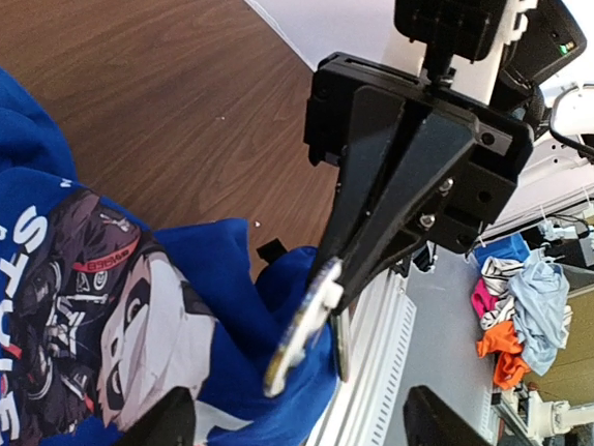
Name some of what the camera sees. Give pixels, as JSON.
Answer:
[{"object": "shirt", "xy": [22, 135]}]

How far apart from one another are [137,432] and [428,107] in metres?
0.136

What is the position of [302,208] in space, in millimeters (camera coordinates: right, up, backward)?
(7, 19, -456)

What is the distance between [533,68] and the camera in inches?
5.82

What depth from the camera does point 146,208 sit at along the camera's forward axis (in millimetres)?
311

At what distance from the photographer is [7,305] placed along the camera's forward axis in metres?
0.141

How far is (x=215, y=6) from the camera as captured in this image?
0.499 meters

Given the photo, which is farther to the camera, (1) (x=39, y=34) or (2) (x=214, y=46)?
(2) (x=214, y=46)

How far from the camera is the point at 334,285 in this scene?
9.6 centimetres

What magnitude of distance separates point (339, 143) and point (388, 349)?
1.293 ft

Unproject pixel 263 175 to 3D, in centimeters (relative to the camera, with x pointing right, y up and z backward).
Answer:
(-4.2, 5.9, -43.0)

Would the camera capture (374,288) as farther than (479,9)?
Yes

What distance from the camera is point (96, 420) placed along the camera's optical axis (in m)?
0.136

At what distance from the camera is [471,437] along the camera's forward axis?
6.0cm

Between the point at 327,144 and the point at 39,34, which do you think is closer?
the point at 327,144

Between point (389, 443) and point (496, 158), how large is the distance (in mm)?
431

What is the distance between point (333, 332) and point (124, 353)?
0.105 m

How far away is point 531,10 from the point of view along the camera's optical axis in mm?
124
